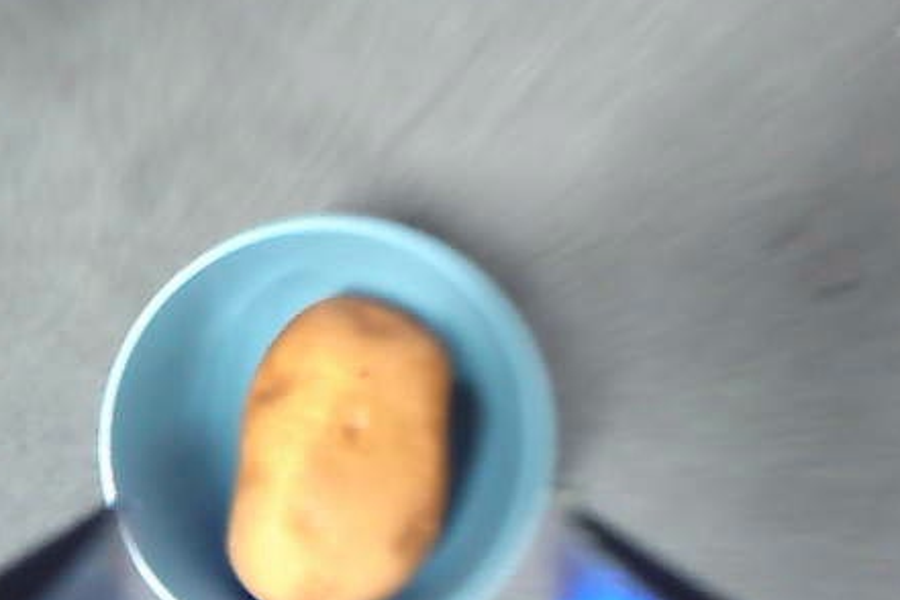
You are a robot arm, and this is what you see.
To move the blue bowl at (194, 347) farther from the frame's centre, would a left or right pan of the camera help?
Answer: right
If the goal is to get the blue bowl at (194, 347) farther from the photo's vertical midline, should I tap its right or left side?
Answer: right
